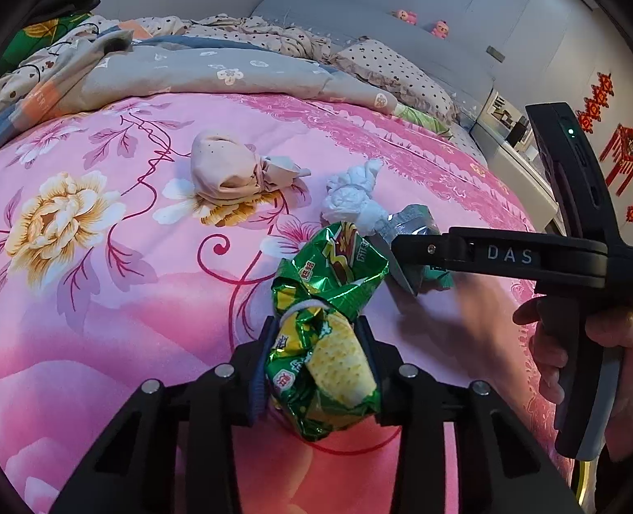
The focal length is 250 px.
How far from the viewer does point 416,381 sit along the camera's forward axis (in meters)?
0.071

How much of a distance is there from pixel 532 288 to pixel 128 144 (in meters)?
0.482

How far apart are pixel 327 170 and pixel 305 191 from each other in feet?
0.167

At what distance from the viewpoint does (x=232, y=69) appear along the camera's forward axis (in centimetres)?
31.8

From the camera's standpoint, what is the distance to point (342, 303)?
0.112 m

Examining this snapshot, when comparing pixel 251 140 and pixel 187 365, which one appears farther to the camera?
pixel 251 140

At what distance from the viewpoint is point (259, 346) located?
0.309 ft

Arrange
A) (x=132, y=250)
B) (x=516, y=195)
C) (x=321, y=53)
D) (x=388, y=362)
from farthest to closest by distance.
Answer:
(x=321, y=53) > (x=516, y=195) > (x=132, y=250) > (x=388, y=362)

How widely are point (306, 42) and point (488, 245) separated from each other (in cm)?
159.6

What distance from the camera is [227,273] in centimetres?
13.5

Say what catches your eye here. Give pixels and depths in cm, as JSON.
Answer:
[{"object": "knotted green snack bag", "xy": [325, 320], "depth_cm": 9.8}, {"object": "pink bedspread", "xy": [111, 300], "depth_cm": 9.7}]

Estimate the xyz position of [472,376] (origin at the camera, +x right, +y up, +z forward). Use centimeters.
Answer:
(11.1, -8.5, 13.9)

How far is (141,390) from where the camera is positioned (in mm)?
60

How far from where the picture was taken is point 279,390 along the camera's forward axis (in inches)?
3.30

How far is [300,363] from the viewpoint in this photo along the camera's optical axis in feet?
0.295

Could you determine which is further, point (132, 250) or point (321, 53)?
point (321, 53)

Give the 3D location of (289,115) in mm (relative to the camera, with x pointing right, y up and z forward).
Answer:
(-39, 204, 322)

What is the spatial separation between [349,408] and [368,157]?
29.7cm
